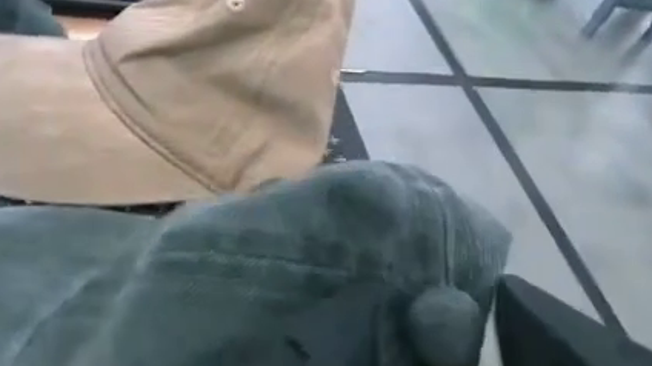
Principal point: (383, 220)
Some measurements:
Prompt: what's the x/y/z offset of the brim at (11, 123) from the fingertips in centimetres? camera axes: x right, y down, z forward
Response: (-17.7, -6.1, 11.0)

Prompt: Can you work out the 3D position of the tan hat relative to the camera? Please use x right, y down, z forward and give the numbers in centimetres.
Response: (-10.3, -5.2, 24.1)

